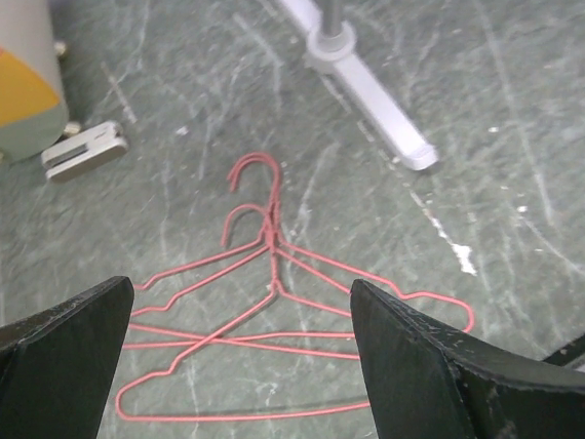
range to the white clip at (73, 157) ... 19.3 inches
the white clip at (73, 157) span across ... 1.7 inches
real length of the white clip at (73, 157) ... 4.0 inches
